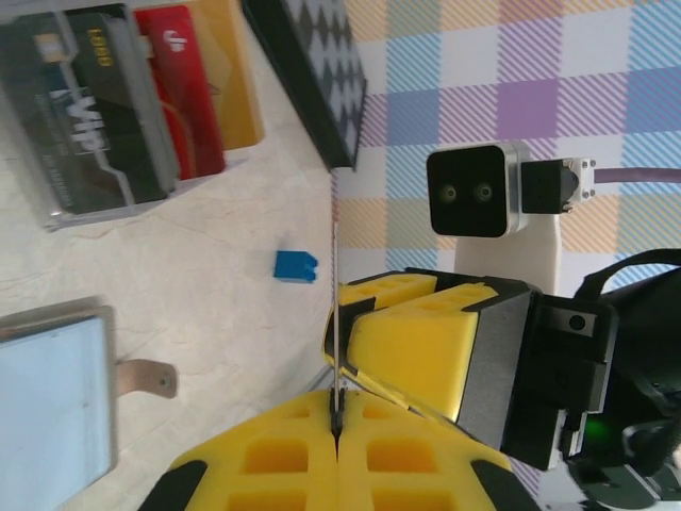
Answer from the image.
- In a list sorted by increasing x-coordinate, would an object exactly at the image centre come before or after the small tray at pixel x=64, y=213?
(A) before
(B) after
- (B) after
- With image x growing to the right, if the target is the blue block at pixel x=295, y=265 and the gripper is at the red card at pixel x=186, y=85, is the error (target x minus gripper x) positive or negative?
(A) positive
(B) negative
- (A) positive
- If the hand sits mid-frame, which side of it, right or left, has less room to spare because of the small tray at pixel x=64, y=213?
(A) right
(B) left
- (B) left
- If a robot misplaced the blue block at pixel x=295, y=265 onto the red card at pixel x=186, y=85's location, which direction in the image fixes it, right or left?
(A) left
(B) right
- (B) right
